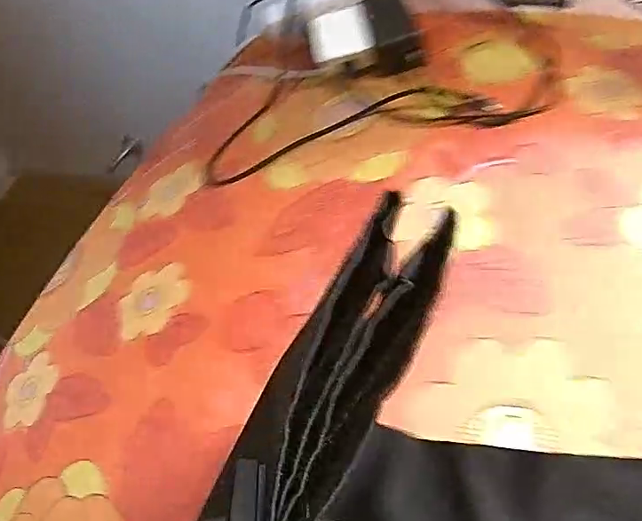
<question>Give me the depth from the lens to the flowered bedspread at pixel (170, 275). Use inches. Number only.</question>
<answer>15.0</answer>
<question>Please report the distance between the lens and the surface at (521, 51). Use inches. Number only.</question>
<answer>15.8</answer>
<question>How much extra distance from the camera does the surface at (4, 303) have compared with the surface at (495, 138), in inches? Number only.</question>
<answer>29.5</answer>
